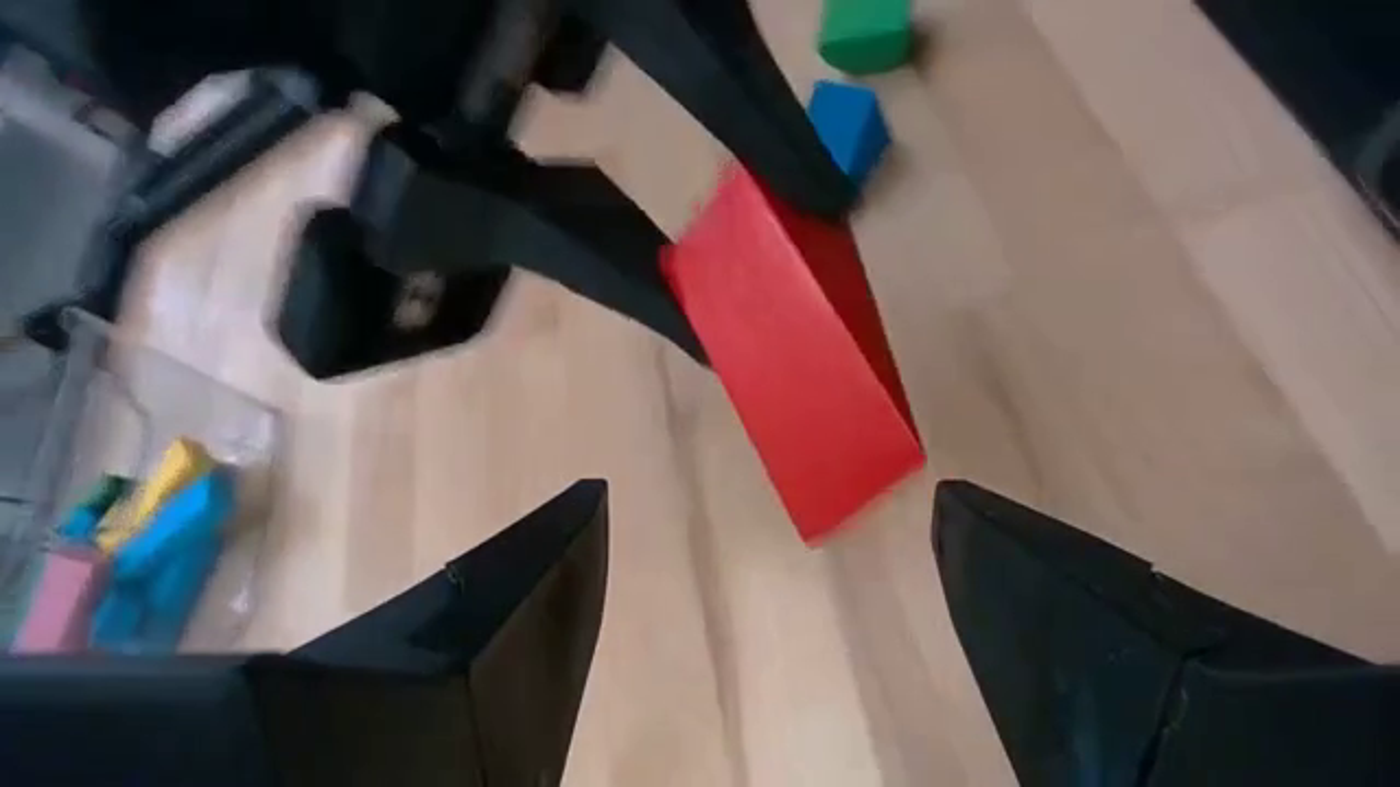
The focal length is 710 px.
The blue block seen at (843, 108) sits 27 cm from the camera.
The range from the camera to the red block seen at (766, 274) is 12 cm.
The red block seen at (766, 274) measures 3 cm across.
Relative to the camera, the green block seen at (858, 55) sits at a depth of 30 cm.
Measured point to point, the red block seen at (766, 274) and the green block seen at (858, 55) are 22 cm apart.
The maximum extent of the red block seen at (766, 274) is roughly 6 cm.
